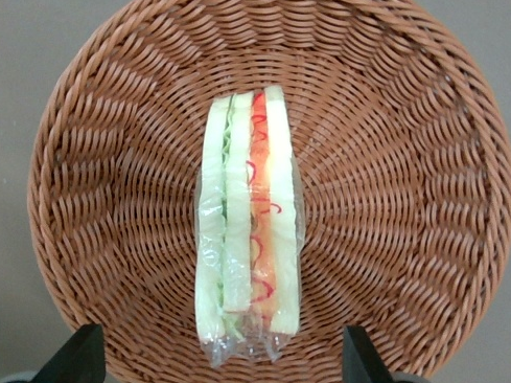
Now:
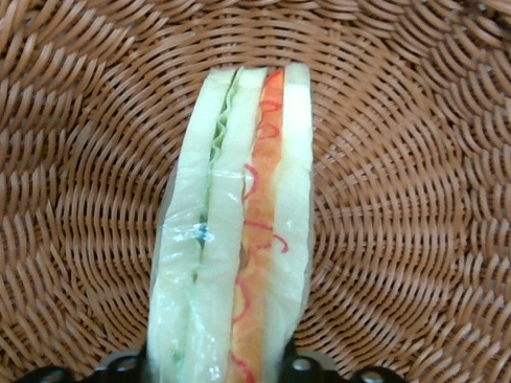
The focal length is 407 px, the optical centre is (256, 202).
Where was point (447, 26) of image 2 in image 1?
[376, 43]
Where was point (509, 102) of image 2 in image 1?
[428, 89]
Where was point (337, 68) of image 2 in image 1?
[305, 82]
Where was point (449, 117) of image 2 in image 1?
[394, 105]
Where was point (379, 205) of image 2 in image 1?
[352, 177]
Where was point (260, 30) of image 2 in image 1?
[246, 64]
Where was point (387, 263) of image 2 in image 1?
[365, 220]
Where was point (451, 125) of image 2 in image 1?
[397, 110]
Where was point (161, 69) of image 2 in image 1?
[178, 102]
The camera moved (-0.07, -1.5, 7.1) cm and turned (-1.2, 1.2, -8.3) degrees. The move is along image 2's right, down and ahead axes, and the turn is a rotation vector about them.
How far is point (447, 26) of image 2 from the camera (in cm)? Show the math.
Same point in image 1: (376, 43)
Lens distortion: small
Without the rotation = (376, 43) rotated by (1.2, -1.2, 8.3) degrees = (390, 53)
Shift in x = 390 − 447 = -57 px
Pixels from centre = 390 − 256 = 134 px
Depth = (focal length × move right − pixels from centre × move ahead) ÷ shift = (407 × (-0.07) − 134 × 7.1) ÷ (-57) = (-28.49 − 951.4) ÷ (-57) = -979.89 ÷ (-57) = 17.2 cm
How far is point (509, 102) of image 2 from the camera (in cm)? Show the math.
Same point in image 1: (428, 89)
Lens distortion: small
Without the rotation = (428, 89) rotated by (1.2, -1.2, 8.3) degrees = (434, 106)
Shift in x = 434 − 509 = -75 px
Pixels from centre = 434 − 256 = 178 px
Depth = (focal length × move right − pixels from centre × move ahead) ÷ shift = (407 × (-0.07) − 178 × 7.1) ÷ (-75) = (-28.49 − 1263.8) ÷ (-75) = -1292.29 ÷ (-75) = 17.2 cm
